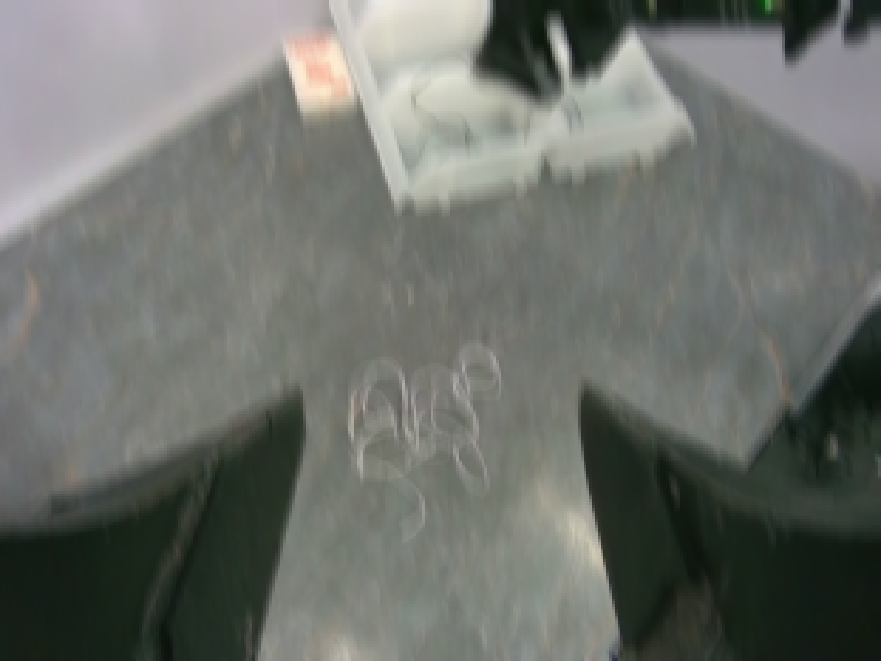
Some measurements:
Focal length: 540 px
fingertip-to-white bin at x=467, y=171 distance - 44.6 centimeters
